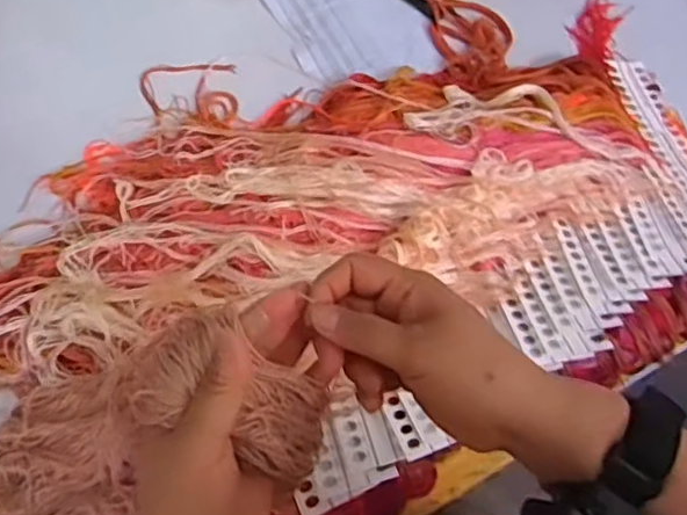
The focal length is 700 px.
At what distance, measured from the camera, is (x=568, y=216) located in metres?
0.780

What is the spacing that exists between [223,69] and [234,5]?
0.100m

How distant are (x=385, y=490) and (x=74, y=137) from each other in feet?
1.745

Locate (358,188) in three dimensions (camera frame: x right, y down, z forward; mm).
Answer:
(14, -77, 744)

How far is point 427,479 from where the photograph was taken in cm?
73.2

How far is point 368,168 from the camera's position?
75.0 centimetres

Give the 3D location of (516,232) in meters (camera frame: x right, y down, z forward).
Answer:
(0.184, -0.032, 0.764)

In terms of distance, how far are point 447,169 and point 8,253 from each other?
1.598 ft

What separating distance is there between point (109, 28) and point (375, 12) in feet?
1.146

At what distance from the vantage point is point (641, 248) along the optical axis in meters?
0.774

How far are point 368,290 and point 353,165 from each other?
35.8cm

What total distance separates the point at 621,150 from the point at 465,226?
8.95 inches

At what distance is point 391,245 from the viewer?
714 mm

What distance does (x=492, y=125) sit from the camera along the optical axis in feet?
2.622

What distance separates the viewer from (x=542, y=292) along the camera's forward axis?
2.426 feet

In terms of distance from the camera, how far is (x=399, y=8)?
0.887m

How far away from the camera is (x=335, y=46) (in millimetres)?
865

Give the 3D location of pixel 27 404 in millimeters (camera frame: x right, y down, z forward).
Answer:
(-300, 134, 674)
